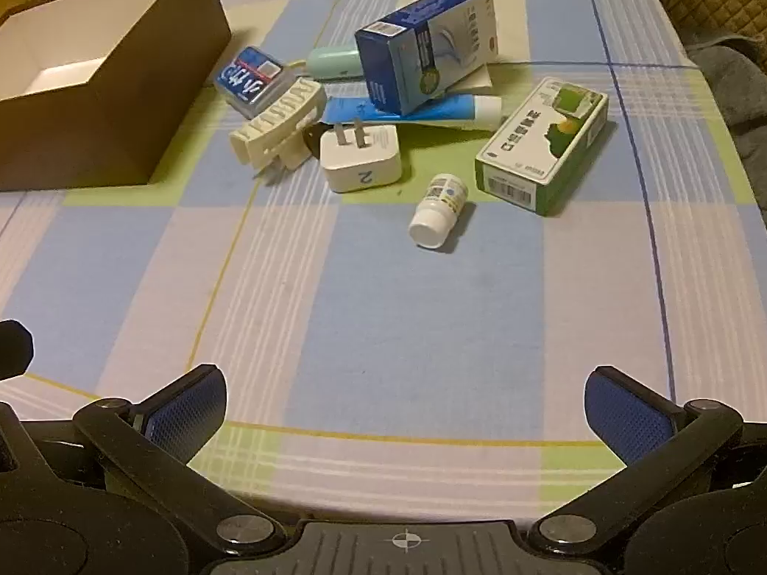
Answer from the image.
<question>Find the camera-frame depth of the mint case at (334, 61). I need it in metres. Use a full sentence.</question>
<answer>Looking through the camera, the mint case at (334, 61) is about 0.504 metres away.</answer>
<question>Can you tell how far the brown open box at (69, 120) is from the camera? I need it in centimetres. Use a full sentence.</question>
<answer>The camera is separated from the brown open box at (69, 120) by 40.5 centimetres.</answer>
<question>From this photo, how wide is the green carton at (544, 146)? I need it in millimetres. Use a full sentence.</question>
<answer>The span of the green carton at (544, 146) from edge to edge is 68 millimetres.</answer>
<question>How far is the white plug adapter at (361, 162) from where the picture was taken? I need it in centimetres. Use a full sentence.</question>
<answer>Seen from the camera, the white plug adapter at (361, 162) lies at a depth of 40.0 centimetres.</answer>
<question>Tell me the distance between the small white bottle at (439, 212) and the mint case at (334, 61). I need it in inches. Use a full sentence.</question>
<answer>Measured in 3D, the distance from the small white bottle at (439, 212) to the mint case at (334, 61) is 8.9 inches.</answer>
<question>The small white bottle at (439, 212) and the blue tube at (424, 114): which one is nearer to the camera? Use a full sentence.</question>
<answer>Of the blue tube at (424, 114) and the small white bottle at (439, 212), the one nearer the lens is the small white bottle.</answer>
